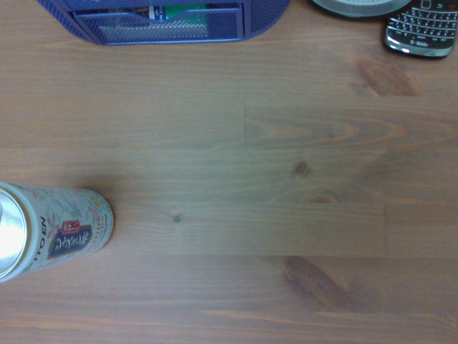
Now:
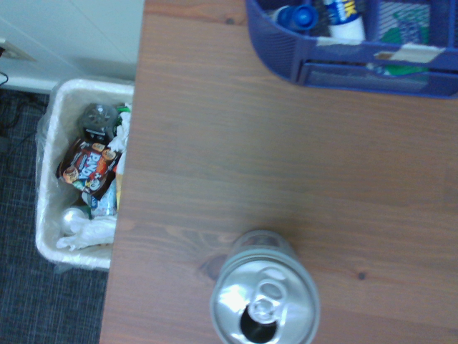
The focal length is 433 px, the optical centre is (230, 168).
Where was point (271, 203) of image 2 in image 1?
[86, 161]
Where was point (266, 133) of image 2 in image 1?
[75, 95]
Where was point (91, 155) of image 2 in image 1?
out of view
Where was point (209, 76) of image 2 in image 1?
[16, 47]
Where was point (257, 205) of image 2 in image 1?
[74, 165]
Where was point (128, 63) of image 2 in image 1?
hidden
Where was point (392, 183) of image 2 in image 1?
[197, 129]
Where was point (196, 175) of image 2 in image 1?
[11, 144]
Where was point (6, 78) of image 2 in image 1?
out of view
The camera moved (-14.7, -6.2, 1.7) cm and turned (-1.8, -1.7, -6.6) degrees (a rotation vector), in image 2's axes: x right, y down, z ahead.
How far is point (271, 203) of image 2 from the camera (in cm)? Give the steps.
Same point in image 1: (86, 161)
Lens distortion: small
With the camera's turn undone = (86, 161) rotated by (1.8, 1.7, 6.6) degrees = (102, 132)
Parallax in x = 102 - 271 = -169 px
Pixels from centre = 102 - 230 = -128 px
Depth = (focal length · move right - pixels from centre · move ahead) / parallax = (433 · (-14.7) - (-128) · 1.7) / (-169) = (-6365.1 - (-217.6)) / (-169) = -6147.5 / (-169) = 36.4 cm
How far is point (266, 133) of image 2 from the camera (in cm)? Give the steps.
Same point in image 1: (75, 95)
Lens distortion: small
With the camera's turn undone = (75, 95) rotated by (1.8, 1.7, 6.6) degrees = (98, 65)
Parallax in x = 98 - 266 = -168 px
Pixels from centre = 98 - 230 = -132 px
Depth = (focal length · move right - pixels from centre · move ahead) / parallax = (433 · (-14.7) - (-132) · 1.7) / (-168) = (-6365.1 - (-224.4)) / (-168) = -6140.7 / (-168) = 36.6 cm
